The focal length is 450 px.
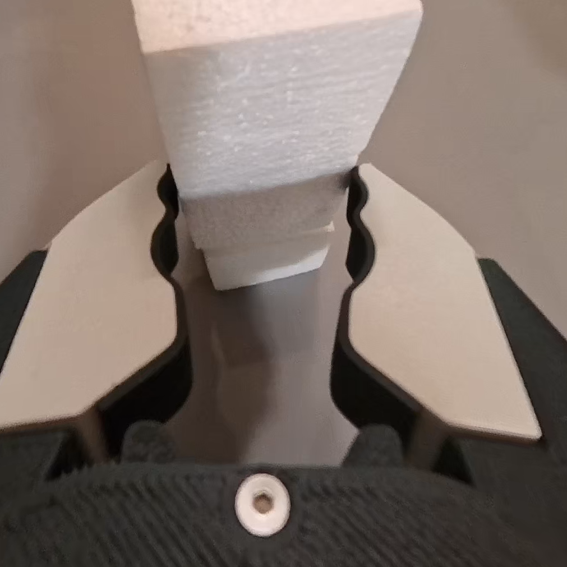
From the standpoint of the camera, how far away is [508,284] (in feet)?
0.296

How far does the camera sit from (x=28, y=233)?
20.5 cm

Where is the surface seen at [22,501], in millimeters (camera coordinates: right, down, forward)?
(-29, 23, 55)

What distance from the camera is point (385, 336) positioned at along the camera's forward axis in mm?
80

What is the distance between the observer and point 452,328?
81 millimetres

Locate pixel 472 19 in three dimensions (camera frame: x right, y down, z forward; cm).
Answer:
(11.8, -16.6, 25.8)

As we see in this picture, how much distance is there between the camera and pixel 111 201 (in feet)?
0.342

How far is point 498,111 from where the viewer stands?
0.242m

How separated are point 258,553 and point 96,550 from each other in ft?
0.055

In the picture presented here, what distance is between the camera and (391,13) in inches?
2.71

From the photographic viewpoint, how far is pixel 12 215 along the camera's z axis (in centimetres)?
20.6

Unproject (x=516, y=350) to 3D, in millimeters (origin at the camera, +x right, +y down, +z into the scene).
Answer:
(38, 9, 79)

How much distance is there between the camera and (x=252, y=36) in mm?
66
